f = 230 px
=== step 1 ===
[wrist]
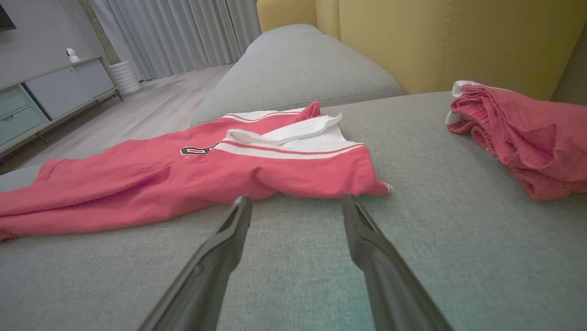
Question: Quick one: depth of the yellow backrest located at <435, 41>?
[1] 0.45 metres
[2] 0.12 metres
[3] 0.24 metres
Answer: 1

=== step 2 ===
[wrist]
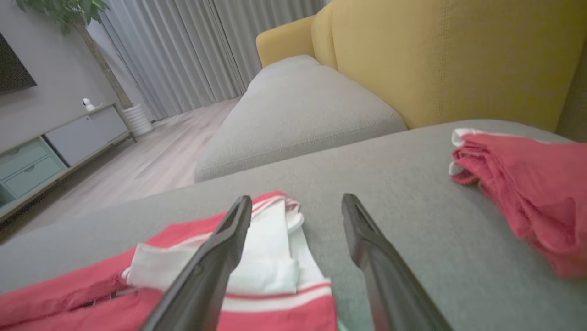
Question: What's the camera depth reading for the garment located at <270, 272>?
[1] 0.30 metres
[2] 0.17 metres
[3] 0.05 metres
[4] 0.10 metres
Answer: 2

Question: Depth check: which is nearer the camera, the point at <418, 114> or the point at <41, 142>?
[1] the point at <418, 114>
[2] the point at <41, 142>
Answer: 1

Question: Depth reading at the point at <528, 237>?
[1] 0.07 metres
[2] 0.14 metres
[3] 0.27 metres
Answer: 2

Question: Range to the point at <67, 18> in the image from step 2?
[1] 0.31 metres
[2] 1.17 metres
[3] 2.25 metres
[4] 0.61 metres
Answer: 3

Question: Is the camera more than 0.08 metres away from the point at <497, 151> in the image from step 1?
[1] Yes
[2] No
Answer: 1

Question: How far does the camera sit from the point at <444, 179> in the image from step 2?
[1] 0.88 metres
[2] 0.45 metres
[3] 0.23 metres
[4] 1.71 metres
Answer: 3

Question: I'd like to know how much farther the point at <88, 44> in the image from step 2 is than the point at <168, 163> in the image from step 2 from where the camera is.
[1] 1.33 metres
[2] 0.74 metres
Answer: 2

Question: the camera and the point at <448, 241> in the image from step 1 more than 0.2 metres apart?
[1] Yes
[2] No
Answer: 2

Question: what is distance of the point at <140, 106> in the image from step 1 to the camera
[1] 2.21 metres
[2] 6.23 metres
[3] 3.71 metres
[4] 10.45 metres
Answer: 1

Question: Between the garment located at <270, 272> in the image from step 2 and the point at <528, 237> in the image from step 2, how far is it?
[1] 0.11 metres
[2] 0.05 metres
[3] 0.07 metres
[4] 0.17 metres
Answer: 4

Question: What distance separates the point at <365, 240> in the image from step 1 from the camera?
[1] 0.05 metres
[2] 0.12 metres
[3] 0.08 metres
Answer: 3

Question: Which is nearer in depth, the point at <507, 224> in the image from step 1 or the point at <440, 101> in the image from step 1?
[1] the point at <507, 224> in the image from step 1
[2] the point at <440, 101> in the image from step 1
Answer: 1

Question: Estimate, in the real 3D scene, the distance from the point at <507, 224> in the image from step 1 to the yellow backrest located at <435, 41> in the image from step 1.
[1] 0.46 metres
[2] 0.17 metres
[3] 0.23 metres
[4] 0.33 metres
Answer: 1

